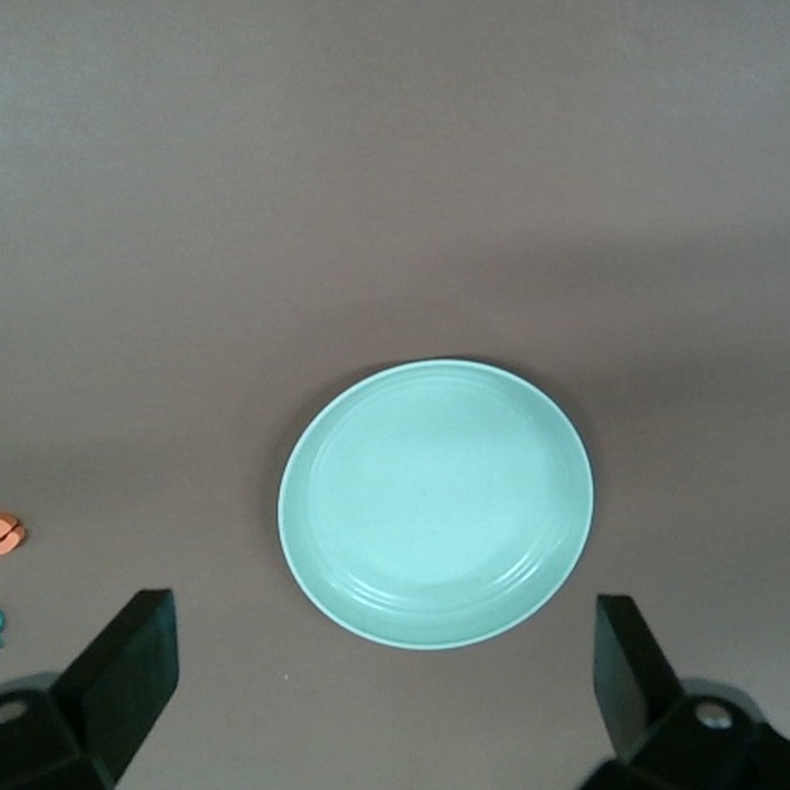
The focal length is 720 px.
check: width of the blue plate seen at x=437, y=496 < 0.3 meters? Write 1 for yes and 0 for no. 1
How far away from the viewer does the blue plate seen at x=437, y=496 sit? 467 millimeters
